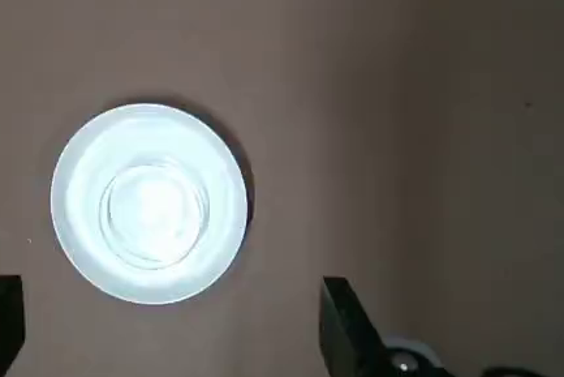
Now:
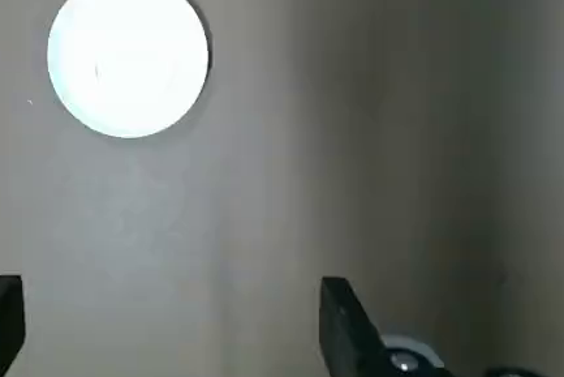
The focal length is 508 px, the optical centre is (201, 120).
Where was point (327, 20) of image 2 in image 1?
[408, 180]
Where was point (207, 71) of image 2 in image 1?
[246, 228]
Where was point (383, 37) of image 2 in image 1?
[483, 209]
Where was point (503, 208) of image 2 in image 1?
out of view
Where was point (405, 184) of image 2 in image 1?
out of view
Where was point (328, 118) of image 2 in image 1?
[400, 306]
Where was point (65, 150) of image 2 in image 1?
[64, 302]
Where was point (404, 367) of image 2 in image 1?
on the gripper
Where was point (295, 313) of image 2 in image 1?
out of view
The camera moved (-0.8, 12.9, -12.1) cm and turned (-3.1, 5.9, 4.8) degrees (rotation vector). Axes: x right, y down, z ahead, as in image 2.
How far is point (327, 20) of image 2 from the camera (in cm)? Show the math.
In image 1: (408, 180)
Lens distortion: small
With the camera's turn undone = (408, 180) rotated by (3.1, -5.9, -4.8) degrees = (352, 136)
Disparity in y = 136 - 20 = 116 px
Pixels from centre = 136 - 120 = 16 px
Depth = (focal length * move down - pixels from centre * move ahead) / disparity = (508 * 12.9 - 16 * (-12.1)) / 116 = (6553.2 - (-193.6)) / 116 = 6746.8 / 116 = 58.2 cm
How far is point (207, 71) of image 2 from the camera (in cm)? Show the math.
In image 1: (246, 228)
Lens distortion: small
With the camera's turn undone = (246, 228) rotated by (3.1, -5.9, -4.8) degrees = (201, 197)
Disparity in y = 197 - 71 = 126 px
Pixels from centre = 197 - 120 = 77 px
Depth = (focal length * move down - pixels from centre * move ahead) / disparity = (508 * 12.9 - 77 * (-12.1)) / 126 = (6553.2 - (-931.7)) / 126 = 7484.9 / 126 = 59.4 cm
